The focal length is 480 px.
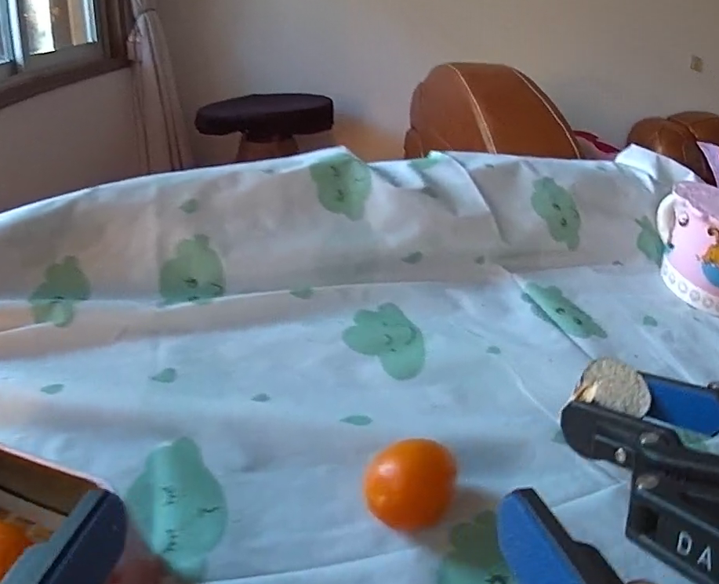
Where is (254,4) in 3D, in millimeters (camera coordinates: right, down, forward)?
(-468, -1442, 2024)

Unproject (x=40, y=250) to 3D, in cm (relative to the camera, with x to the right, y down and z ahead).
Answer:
(-22.2, -3.7, 28.3)

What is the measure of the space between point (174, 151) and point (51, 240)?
2050 mm

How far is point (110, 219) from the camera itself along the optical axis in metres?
0.301

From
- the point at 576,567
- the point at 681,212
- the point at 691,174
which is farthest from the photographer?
the point at 691,174

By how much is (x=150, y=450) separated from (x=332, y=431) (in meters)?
0.084

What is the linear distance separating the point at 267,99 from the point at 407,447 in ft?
7.084

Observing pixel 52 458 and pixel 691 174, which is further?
pixel 691 174

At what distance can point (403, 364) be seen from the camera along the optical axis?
9.90 inches

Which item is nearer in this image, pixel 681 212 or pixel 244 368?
pixel 244 368

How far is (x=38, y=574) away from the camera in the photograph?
0.060 metres

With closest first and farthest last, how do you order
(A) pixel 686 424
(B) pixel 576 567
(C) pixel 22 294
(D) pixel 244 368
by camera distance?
(B) pixel 576 567 → (A) pixel 686 424 → (D) pixel 244 368 → (C) pixel 22 294

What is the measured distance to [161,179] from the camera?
1.069 feet

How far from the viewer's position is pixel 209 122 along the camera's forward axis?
1.855 meters

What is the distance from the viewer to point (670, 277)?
13.74 inches

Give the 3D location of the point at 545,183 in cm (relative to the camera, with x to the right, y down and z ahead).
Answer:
(15.8, -9.5, 38.0)

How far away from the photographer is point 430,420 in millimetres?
218

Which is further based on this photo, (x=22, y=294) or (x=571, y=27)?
(x=571, y=27)

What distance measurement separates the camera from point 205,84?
7.259 feet

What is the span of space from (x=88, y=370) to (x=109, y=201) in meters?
0.136

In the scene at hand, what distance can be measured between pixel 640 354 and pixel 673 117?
2.624 m

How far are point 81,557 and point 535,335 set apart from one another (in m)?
0.261

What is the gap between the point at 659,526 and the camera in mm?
93
